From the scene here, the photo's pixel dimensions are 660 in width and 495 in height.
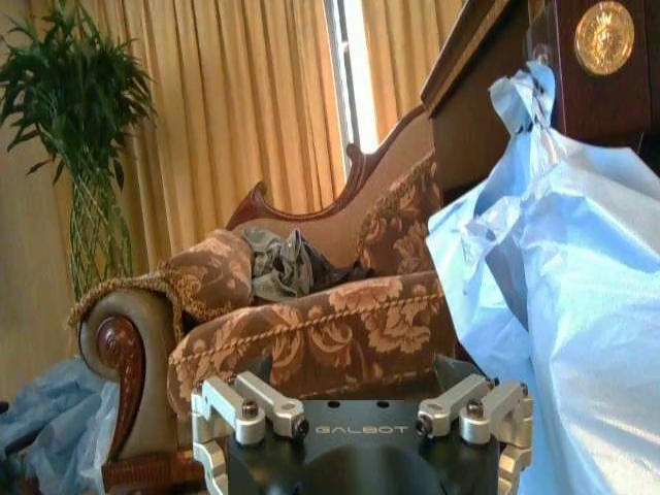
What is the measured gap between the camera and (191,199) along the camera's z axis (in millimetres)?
2676

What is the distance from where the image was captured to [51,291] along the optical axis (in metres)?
2.537

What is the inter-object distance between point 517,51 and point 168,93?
278.1 centimetres

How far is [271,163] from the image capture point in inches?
102.72

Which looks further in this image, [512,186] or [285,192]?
[285,192]

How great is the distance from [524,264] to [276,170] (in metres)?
2.466

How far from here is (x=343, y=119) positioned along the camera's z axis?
258.2 centimetres

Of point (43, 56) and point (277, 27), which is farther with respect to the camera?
point (277, 27)

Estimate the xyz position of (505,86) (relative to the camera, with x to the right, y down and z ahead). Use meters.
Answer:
(0.160, -0.118, 0.311)

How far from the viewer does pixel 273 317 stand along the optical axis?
107.2 centimetres

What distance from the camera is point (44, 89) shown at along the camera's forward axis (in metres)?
1.765

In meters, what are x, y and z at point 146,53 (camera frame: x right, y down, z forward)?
(-1.443, -1.167, 2.562)

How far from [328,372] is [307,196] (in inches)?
67.54

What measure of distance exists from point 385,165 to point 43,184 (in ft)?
8.314

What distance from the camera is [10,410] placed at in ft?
4.729

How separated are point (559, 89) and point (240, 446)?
31.6 centimetres

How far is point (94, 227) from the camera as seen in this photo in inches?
76.42

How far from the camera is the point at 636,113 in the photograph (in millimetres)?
272

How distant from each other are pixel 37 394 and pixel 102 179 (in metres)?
0.922

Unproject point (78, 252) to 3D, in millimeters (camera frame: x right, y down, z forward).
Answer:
(-1453, -12, 1891)

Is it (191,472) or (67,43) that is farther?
(67,43)

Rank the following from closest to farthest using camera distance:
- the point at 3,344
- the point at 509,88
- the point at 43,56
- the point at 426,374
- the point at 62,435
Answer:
1. the point at 509,88
2. the point at 426,374
3. the point at 62,435
4. the point at 43,56
5. the point at 3,344

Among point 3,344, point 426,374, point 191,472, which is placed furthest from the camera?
point 3,344
